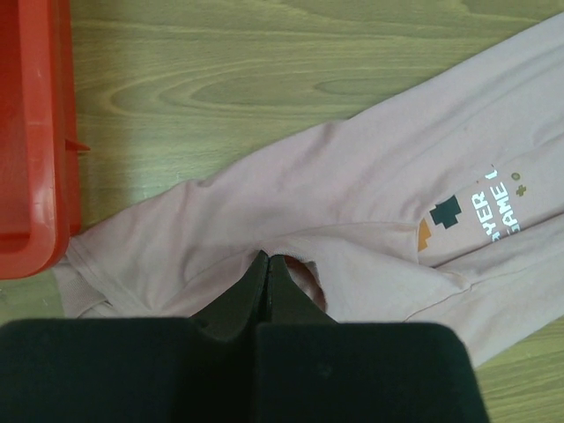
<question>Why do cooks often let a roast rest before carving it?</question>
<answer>Resting helps the meat hold on to its juices when it is cut.</answer>
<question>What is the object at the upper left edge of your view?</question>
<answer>It is part of a red plastic bin or tray.</answer>
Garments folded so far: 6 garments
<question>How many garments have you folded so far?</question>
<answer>You asked about my progress: I have folded 6 garments so far.</answer>
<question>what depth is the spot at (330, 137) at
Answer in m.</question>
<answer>0.266 m.</answer>
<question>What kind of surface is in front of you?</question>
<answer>It is a surface with a wood-grain pattern.</answer>
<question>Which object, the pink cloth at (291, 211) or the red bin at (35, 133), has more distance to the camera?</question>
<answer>The pink cloth.</answer>
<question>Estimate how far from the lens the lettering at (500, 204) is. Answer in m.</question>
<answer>0.303 m.</answer>
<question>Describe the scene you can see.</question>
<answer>A pale pink garment with a printed design lies crumpled across a wood-grain surface. Part of a red plastic container shows at the left edge. Your dark gripper reaches in from the bottom, over the fabric.</answer>
